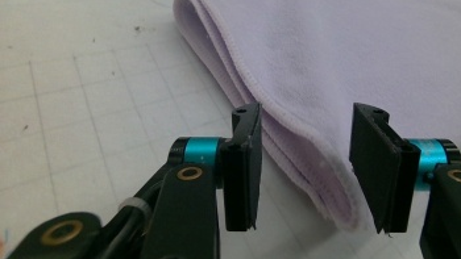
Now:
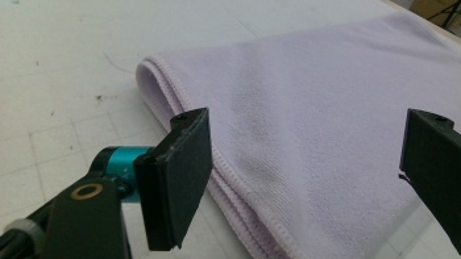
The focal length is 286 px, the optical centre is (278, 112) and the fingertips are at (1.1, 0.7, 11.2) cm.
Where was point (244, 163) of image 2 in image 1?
[281, 91]
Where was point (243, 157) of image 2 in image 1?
[280, 86]
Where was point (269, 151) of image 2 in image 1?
[309, 85]
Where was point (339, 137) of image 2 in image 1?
[378, 83]
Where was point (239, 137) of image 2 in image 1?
[275, 70]
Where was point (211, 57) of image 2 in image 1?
out of view
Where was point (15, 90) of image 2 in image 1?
[57, 15]
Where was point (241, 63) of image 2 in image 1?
[278, 4]
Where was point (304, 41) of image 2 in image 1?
out of view
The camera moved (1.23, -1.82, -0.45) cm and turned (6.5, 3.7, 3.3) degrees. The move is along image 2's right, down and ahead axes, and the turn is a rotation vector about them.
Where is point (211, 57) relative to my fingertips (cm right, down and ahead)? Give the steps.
In image 1: out of view, so can't triangulate
Depth by eye ≈ 23.1 cm
Right of the camera = (x - centre x) * depth / focal length = (211 - 278) * 23.1 / 286 = -5.4 cm
Down from the camera = (y - centre y) * depth / focal length = (57 - 112) * 23.1 / 286 = -4.4 cm
From the fingertips = (right, down, depth) - fingertips = (-5.4, -4.4, 23.1) - (1.1, 0.7, 11.2) = (-6.5, -5.1, 11.9) cm
Is that point where the fingertips would close? no
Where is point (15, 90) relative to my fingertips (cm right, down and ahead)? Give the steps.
In image 1: (57, 15)
Lens distortion: small
Without the rotation = (57, 15) rotated by (-6.5, -3.7, -3.3) degrees = (29, 59)
Disparity in y = 59 - 90 = -31 px
Pixels from centre = 59 - 112 = -53 px
Depth = (focal length * move down - pixels from centre * move ahead) / disparity = (286 * (-1.82) - (-53) * (-0.45)) / (-31) = (-520.52 - 23.85) / (-31) = -544.37 / (-31) = 17.6 cm
Right of the camera ≈ -16.4 cm
Down from the camera ≈ -1.4 cm
From the fingertips = (right, down, depth) - fingertips = (-16.4, -1.4, 17.6) - (1.1, 0.7, 11.2) = (-17.5, -2.1, 6.4) cm
Is that point where the fingertips would close? no
